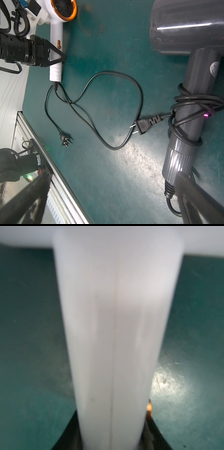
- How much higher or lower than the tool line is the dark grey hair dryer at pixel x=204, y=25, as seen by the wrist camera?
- up: 9.9 centimetres
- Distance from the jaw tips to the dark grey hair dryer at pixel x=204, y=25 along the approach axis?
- approximately 9.8 centimetres
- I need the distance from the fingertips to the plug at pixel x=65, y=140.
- approximately 32.0 centimetres
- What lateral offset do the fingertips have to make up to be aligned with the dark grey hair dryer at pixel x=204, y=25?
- right: 9.9 centimetres
